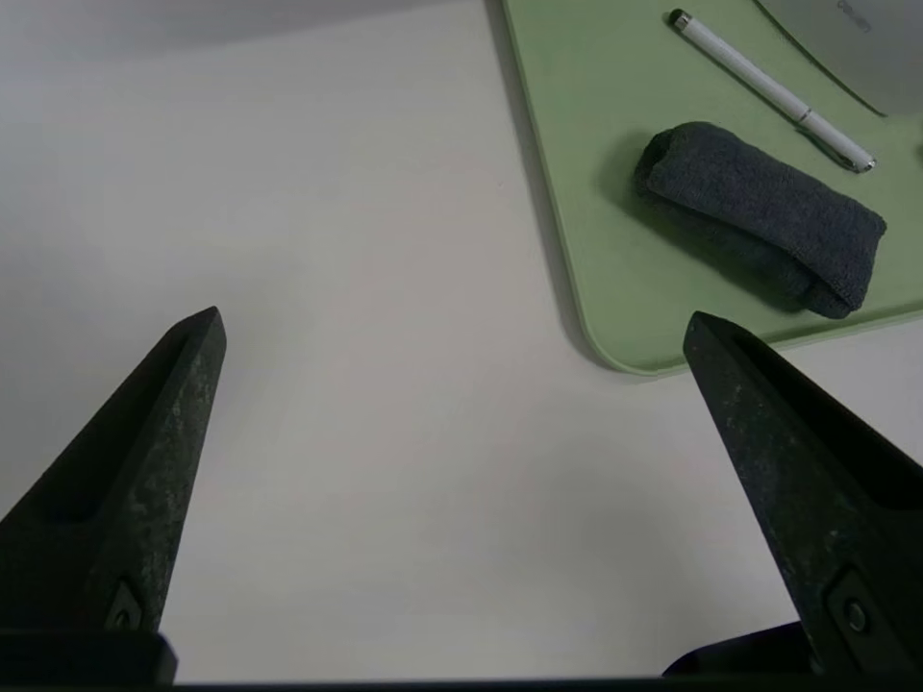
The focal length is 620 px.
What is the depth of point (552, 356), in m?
0.33
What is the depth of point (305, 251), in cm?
32.5
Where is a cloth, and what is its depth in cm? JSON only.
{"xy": [758, 216], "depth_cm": 28.9}
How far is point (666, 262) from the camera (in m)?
0.33
